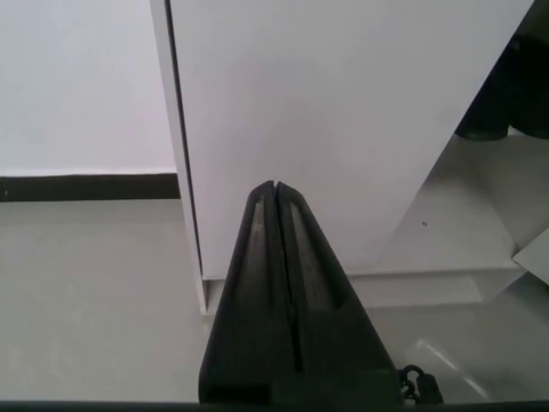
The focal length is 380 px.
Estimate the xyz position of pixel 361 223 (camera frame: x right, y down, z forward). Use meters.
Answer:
(0.090, 0.019, 0.398)

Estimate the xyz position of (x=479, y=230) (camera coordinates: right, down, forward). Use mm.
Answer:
(286, 35, 545)

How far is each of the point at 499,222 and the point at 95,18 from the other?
0.599 meters

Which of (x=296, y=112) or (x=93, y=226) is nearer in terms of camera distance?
(x=296, y=112)

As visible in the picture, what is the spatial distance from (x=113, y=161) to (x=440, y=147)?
477mm

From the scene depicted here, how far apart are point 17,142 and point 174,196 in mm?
254

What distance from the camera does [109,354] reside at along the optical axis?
511mm

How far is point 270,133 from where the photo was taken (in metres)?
0.284

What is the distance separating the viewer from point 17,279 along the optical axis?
552 mm

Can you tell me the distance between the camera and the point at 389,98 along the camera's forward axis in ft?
0.903

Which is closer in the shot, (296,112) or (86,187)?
(296,112)

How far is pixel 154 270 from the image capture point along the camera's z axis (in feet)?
1.909

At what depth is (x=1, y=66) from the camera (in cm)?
45.7

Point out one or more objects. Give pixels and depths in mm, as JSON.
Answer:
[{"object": "slippers", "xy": [526, 103], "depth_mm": 402}]

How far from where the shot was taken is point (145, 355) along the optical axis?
1.689 ft

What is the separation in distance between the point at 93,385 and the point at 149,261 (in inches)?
7.54

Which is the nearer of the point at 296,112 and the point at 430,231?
the point at 296,112

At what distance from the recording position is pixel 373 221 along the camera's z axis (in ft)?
1.303
